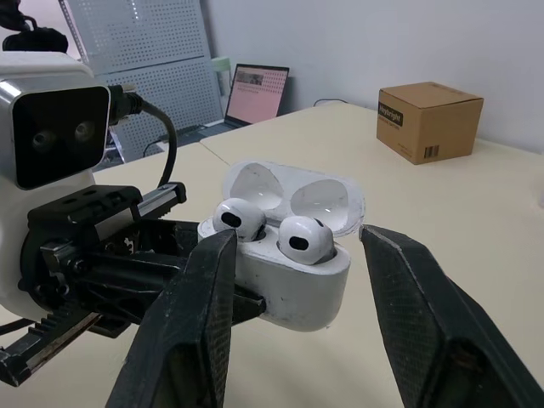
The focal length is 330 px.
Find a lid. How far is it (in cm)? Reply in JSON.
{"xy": [286, 191], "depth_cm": 12.0}
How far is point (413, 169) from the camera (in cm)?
55.1
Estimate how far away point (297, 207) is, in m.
0.121
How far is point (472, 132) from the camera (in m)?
0.557
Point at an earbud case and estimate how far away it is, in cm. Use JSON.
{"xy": [303, 295], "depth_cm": 10.6}
